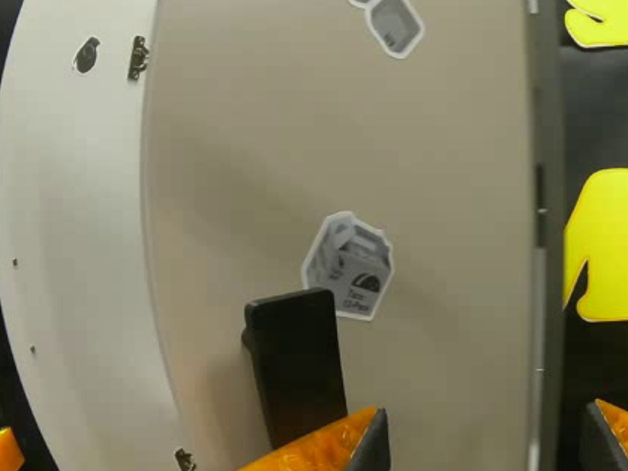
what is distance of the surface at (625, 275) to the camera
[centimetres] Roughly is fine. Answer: The depth is 70 centimetres.
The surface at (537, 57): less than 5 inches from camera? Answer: no
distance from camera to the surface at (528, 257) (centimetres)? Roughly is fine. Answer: Approximately 28 centimetres.
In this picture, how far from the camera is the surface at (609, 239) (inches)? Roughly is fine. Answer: The depth is 28 inches.
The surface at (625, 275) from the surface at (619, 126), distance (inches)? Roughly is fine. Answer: The distance is about 13 inches.
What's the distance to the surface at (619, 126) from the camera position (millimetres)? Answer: Looks like 682 millimetres.
